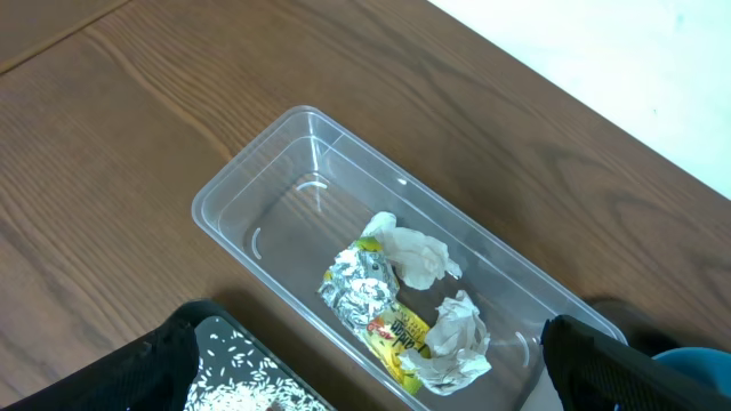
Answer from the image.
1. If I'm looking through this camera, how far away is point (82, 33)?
Depth: 43.8 cm.
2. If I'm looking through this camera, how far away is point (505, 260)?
Depth: 28.9 cm.
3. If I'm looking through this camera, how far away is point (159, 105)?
Depth: 41.1 cm.
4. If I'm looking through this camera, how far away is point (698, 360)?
Depth: 31.8 cm.
